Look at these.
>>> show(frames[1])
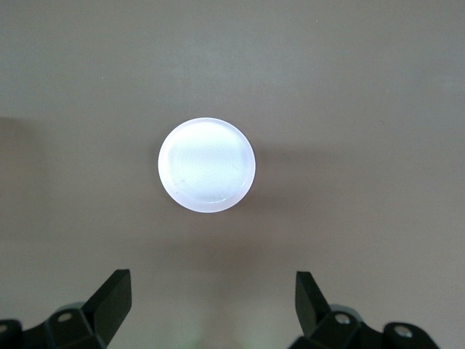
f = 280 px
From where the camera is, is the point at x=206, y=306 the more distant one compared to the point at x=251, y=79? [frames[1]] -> Yes.
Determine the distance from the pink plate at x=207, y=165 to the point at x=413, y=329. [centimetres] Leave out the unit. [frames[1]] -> 47.4
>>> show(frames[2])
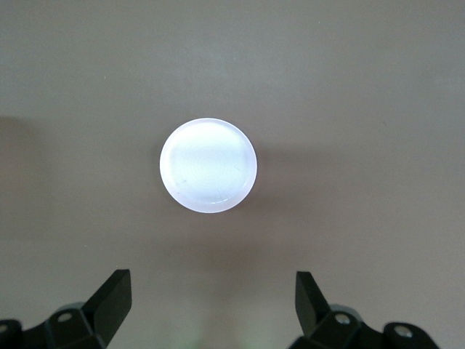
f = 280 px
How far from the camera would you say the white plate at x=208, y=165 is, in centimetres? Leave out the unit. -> 55.1
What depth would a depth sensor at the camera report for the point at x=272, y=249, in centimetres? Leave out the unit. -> 59.5
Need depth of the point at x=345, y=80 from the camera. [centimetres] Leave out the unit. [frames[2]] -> 51.7
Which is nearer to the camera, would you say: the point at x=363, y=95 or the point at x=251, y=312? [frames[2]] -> point at x=363, y=95
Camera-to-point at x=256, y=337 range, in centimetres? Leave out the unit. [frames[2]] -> 64.5
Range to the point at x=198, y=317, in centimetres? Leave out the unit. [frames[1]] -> 63.3
